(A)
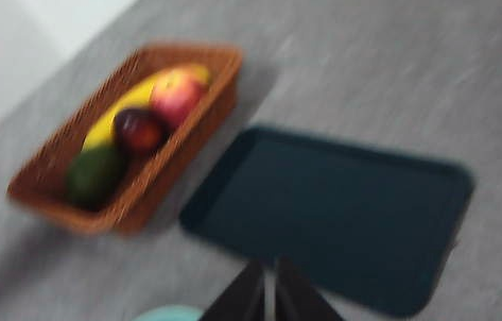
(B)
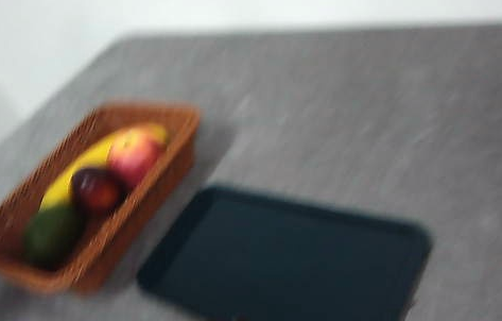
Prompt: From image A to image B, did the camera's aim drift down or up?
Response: Up

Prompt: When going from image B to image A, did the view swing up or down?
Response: Down

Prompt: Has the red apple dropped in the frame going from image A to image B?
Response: Yes

